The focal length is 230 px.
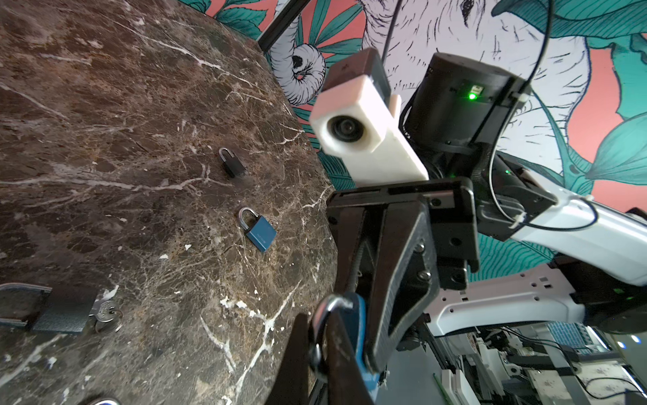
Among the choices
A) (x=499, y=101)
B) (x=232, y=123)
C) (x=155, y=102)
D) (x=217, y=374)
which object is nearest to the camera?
(x=499, y=101)

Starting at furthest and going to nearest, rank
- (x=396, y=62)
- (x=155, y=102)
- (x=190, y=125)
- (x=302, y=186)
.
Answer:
(x=396, y=62) → (x=302, y=186) → (x=190, y=125) → (x=155, y=102)

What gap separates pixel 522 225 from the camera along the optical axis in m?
0.210

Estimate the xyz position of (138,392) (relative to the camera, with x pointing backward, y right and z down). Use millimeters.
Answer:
(-199, -156, 161)

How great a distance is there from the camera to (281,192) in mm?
474

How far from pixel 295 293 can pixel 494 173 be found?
320 mm

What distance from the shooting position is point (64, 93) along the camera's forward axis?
24.7cm

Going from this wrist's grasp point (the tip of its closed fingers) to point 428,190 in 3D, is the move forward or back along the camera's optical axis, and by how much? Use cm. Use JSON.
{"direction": "forward", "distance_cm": 5.6}

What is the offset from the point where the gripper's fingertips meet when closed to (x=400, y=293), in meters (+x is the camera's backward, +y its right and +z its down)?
(-0.048, 0.053, 0.007)

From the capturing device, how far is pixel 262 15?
2.203ft

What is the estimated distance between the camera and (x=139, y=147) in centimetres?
28.6

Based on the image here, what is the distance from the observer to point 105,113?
272mm

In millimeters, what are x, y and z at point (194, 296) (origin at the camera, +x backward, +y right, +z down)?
(-264, -143, 110)

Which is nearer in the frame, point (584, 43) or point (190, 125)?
point (190, 125)

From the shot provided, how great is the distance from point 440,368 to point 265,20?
1.155 metres

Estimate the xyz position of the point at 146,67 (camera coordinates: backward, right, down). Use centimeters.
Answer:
(-34.5, -25.9, -18.1)

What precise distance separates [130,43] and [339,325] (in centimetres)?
46.6

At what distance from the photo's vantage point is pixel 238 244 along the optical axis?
1.112ft

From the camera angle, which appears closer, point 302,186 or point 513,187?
point 513,187

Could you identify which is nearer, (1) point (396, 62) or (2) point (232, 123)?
(2) point (232, 123)

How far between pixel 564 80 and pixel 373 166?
0.620 meters

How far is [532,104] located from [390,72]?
12.93 inches

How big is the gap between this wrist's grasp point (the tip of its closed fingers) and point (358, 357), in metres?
0.023

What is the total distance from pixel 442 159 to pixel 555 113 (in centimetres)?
52.9

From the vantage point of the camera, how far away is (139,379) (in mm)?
202

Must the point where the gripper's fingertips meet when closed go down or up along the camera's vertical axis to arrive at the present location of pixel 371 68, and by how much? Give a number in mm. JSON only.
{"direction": "up", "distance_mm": 110}

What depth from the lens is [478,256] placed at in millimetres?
146
